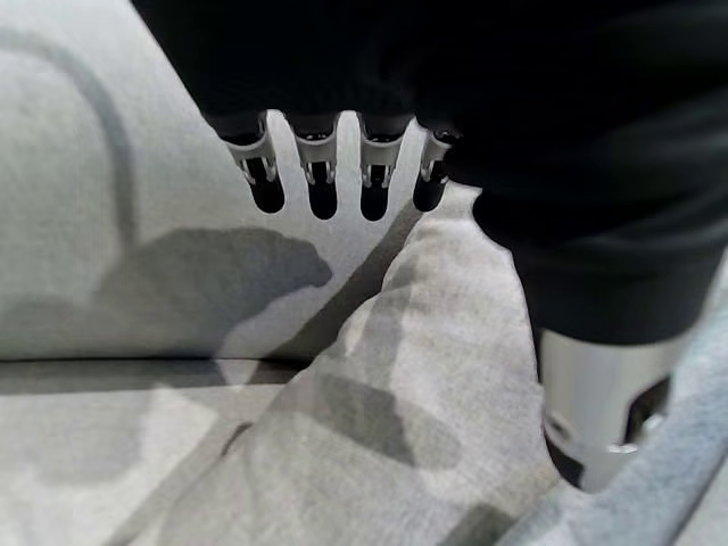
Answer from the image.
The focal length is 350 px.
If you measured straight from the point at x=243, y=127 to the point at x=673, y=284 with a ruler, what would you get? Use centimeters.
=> 11.1
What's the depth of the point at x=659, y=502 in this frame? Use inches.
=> 3.5
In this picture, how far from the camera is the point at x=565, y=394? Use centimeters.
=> 7.8
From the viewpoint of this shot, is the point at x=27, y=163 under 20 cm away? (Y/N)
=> Y
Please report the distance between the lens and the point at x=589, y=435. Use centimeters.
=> 8.1
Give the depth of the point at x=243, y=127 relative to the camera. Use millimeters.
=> 106
